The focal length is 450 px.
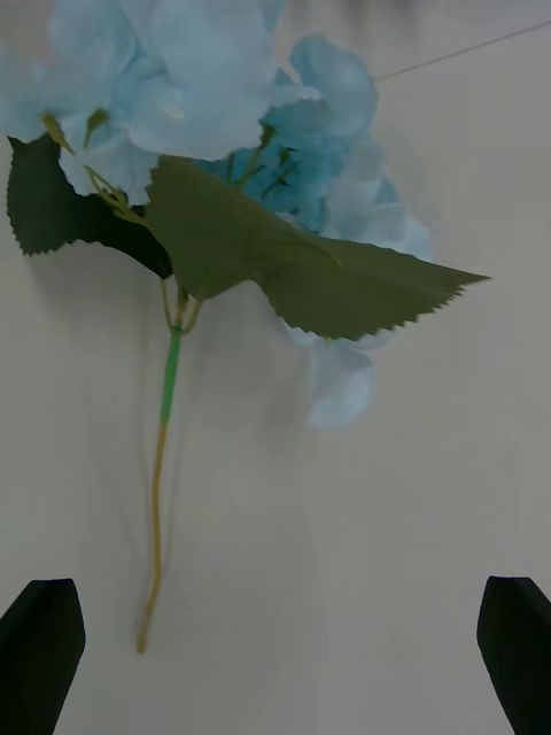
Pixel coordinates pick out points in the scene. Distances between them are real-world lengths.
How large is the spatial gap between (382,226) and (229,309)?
0.092 m

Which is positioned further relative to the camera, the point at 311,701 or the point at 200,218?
the point at 311,701

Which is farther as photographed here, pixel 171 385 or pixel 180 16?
pixel 171 385

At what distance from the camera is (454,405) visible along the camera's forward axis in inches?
8.61

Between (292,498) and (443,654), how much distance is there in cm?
12.2

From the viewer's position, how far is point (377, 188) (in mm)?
137

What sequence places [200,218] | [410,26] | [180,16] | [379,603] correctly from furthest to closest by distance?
1. [379,603]
2. [410,26]
3. [200,218]
4. [180,16]

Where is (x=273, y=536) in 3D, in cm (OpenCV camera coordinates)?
(0.2, 8.9, 23.9)

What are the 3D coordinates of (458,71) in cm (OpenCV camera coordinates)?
(8.2, -12.8, 19.2)

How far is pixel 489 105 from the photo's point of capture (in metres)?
0.194

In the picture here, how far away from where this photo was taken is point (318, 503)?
234 mm

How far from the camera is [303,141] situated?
0.486 ft

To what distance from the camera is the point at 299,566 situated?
0.792 ft

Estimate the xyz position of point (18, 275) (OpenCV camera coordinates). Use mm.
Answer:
(-126, -47, 225)

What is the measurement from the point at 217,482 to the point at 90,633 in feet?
0.408

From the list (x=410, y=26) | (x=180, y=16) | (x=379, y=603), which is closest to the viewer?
(x=180, y=16)

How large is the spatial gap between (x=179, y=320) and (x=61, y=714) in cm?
26.2

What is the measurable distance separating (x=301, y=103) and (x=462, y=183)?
10.6 centimetres

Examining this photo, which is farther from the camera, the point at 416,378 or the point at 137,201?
the point at 416,378

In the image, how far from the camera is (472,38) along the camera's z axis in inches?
7.47

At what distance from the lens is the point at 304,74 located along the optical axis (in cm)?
13.7

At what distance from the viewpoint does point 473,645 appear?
0.792ft

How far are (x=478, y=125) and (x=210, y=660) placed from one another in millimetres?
308
